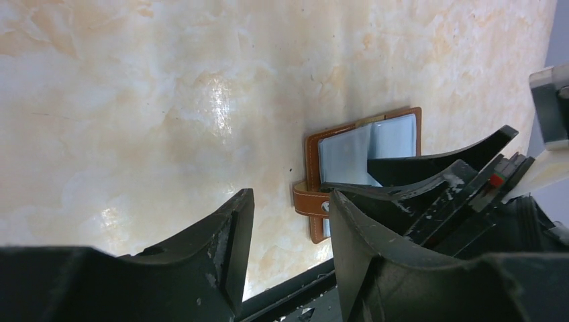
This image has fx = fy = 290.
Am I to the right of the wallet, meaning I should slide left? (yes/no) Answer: No
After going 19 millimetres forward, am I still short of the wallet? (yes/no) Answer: Yes
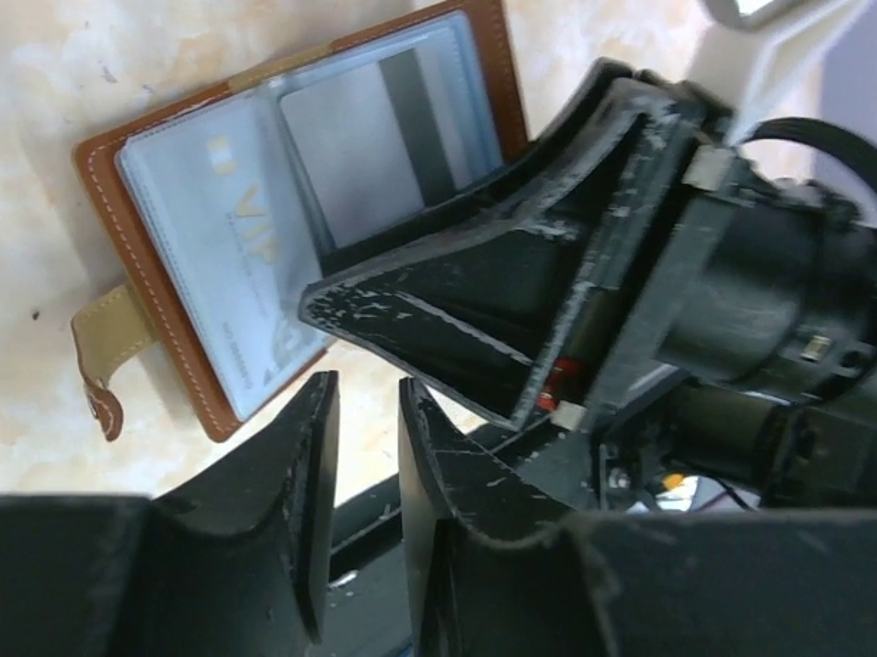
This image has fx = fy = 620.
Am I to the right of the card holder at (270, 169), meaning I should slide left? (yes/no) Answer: Yes
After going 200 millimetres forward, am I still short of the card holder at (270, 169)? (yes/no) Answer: No
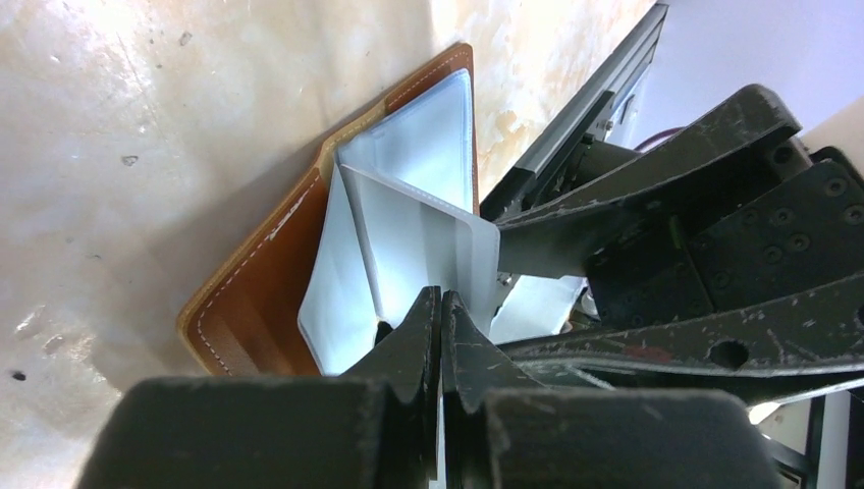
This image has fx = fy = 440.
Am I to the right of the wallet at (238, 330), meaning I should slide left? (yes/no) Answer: Yes
